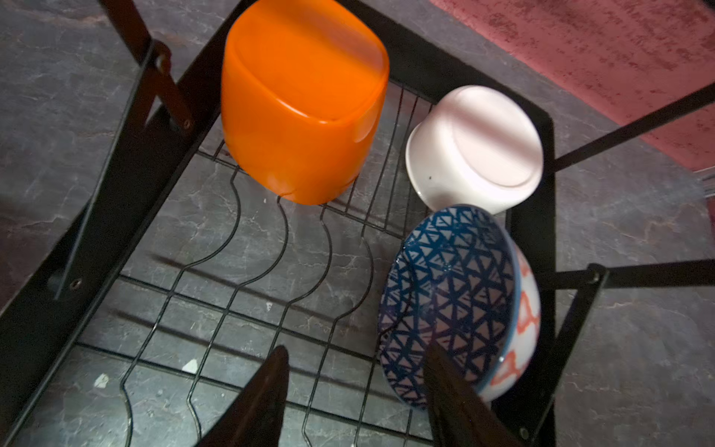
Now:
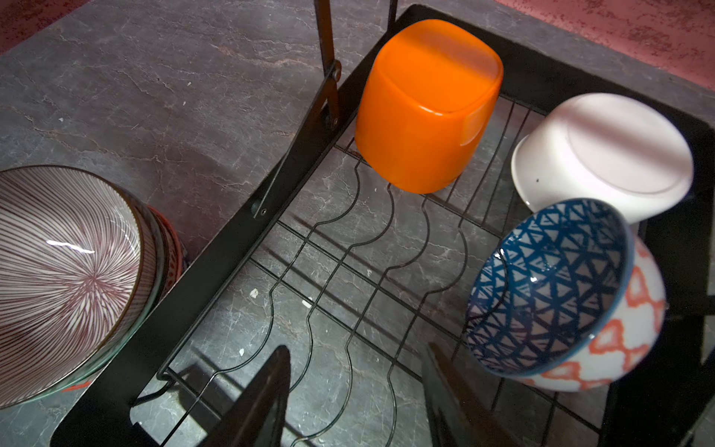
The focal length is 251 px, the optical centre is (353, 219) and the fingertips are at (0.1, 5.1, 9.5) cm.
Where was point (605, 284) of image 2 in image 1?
[490, 279]
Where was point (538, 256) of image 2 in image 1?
[436, 254]
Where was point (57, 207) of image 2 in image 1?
out of view
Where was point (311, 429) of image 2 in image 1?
out of view
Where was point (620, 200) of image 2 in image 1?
[496, 194]
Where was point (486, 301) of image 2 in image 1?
[395, 307]
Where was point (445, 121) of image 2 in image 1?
[332, 129]
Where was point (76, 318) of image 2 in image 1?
out of view
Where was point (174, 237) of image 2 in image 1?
out of view
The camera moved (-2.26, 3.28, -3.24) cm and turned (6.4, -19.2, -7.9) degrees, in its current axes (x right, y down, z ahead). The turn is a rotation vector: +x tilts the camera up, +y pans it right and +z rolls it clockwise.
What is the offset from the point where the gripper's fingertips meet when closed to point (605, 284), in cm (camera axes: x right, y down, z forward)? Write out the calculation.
In image 1: (490, 279)
Lens distortion: small
With the camera's turn undone = (490, 279) rotated by (-6.4, 19.2, 7.9) degrees = (624, 366)
Parallax in y = 366 - 284 = 82 px
Pixels from centre = 366 - 219 = 147 px
Depth = (focal length * move down - pixels from centre * move ahead) / parallax = (251 * 3.28 - 147 * (-3.24)) / 82 = (823.28 - (-476.28)) / 82 = 1299.56 / 82 = 15.8 cm
Right of the camera: about 15.9 cm
Down from the camera: about 3.9 cm
Offset = (right, down, depth) - fingertips = (15.9, 3.9, 15.8) - (0.1, 5.1, 9.5) = (15.8, -1.2, 6.3) cm
Between the fingers? no
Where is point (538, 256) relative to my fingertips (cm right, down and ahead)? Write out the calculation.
In image 1: (436, 254)
Lens distortion: small
With the camera's turn undone = (436, 254) rotated by (-6.4, 19.2, 7.9) degrees = (540, 314)
Parallax in y = 314 - 256 = 58 px
Pixels from centre = 314 - 219 = 95 px
Depth = (focal length * move down - pixels from centre * move ahead) / parallax = (251 * 3.28 - 95 * (-3.24)) / 58 = (823.28 - (-307.8)) / 58 = 1131.08 / 58 = 19.5 cm
Right of the camera: about 14.4 cm
Down from the camera: about 2.7 cm
Offset = (right, down, depth) - fingertips = (14.4, 2.7, 19.5) - (0.1, 5.1, 9.5) = (14.3, -2.4, 10.0) cm
Between the fingers? no
